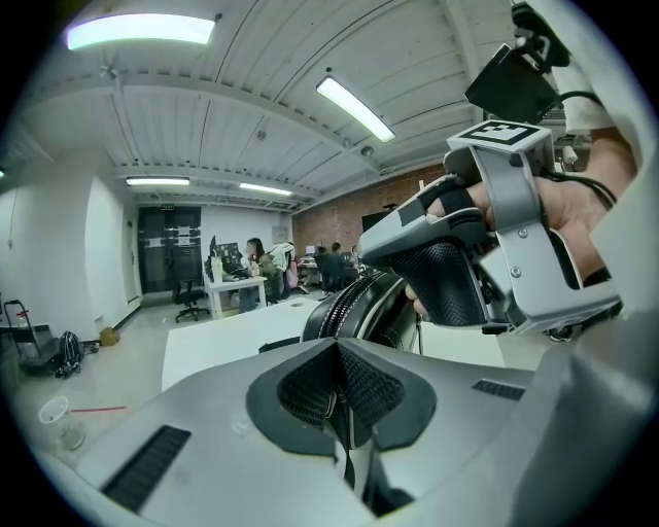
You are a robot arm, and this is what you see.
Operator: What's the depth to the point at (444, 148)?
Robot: Approximately 212.2 cm.
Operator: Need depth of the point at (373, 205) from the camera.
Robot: Approximately 325.6 cm.
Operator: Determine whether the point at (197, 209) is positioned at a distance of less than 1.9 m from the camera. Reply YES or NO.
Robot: NO.
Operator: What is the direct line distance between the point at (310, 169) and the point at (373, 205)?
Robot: Approximately 158.1 cm.
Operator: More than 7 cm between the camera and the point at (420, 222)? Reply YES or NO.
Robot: YES.
